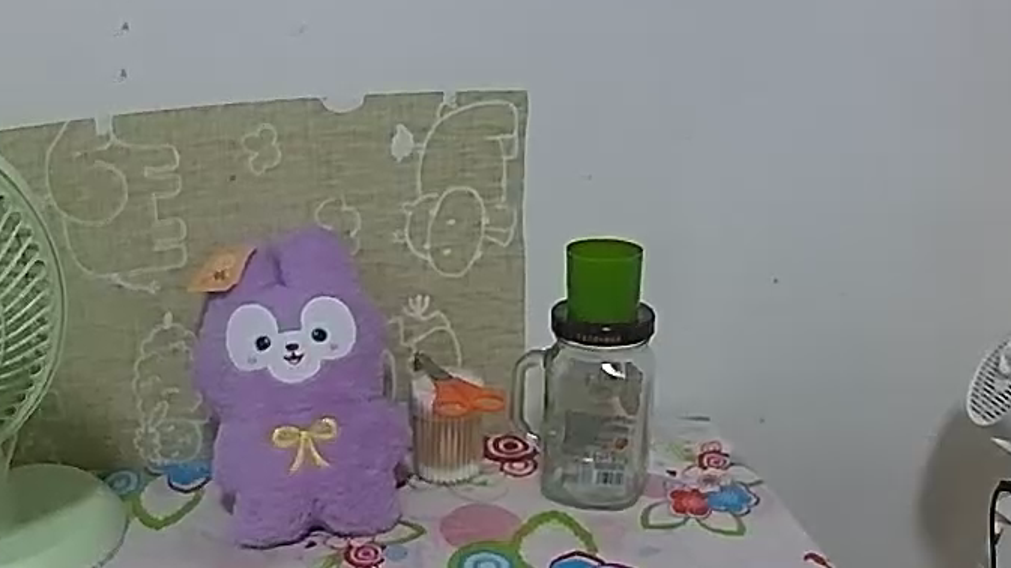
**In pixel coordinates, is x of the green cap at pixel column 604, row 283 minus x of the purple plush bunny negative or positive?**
positive

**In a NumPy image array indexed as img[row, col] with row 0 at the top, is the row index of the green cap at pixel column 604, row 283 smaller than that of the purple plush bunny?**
yes

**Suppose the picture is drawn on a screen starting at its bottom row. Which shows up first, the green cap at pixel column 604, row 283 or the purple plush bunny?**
the purple plush bunny

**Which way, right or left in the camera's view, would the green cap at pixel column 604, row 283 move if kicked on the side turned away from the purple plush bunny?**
left

